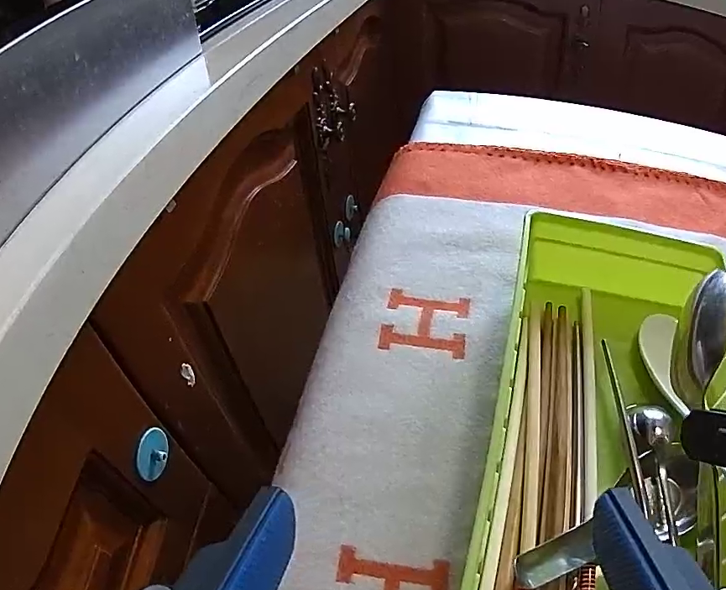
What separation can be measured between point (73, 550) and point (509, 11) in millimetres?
946

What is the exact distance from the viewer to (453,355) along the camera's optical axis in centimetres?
26.1

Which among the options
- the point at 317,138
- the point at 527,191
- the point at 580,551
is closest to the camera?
the point at 580,551

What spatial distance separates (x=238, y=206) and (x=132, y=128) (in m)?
0.148

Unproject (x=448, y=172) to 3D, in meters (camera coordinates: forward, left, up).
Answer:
(0.383, -0.063, 0.094)

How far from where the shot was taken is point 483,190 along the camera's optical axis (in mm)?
364

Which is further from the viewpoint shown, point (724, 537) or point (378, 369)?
point (378, 369)

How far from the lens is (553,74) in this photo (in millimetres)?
845

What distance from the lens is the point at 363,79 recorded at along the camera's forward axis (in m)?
0.712

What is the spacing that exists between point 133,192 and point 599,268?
10.30 inches

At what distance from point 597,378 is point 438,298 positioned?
99mm

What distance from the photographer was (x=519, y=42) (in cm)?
82.4

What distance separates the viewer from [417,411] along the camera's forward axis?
240 mm

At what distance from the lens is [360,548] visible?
0.195 meters

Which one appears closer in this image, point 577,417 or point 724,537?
point 724,537

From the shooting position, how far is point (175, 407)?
346 millimetres

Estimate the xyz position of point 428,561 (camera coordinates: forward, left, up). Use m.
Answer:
(0.188, -0.025, -0.108)

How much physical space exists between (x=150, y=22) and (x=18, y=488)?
12.09 inches

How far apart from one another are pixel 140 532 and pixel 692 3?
1.045 m

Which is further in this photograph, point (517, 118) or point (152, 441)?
point (517, 118)

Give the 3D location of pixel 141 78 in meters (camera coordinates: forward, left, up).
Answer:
(0.322, 0.161, 0.157)

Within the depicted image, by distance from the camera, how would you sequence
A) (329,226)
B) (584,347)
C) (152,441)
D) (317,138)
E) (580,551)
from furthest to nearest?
(329,226), (317,138), (152,441), (584,347), (580,551)

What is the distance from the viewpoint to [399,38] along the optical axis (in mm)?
874
